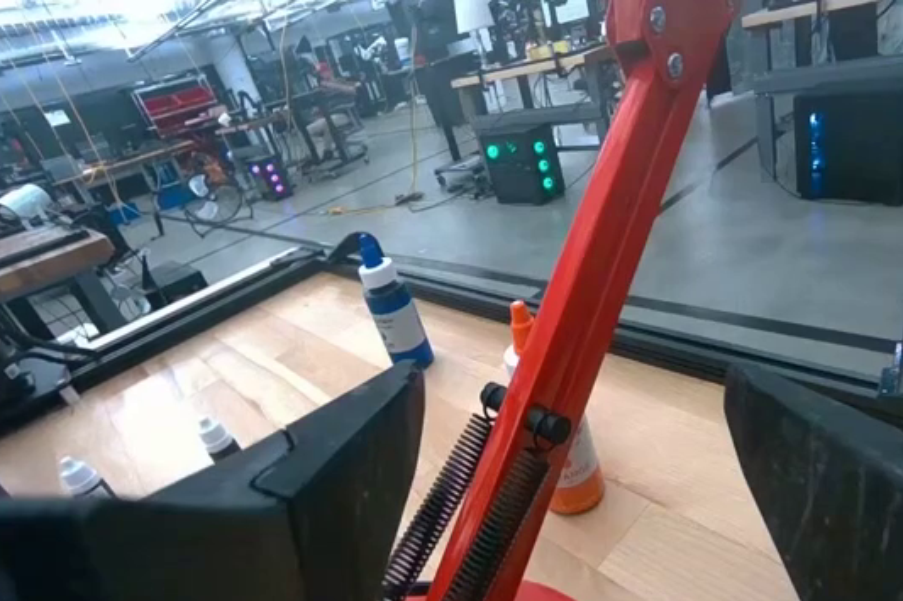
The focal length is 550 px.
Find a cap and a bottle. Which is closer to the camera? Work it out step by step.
Cap: at (216, 439), depth ≈ 38.4 cm
Bottle: at (388, 298), depth ≈ 42.9 cm
Compare the depths: 38.4 < 42.9
Answer: cap
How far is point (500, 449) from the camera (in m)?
0.118
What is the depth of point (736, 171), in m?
3.223
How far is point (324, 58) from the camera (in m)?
4.018
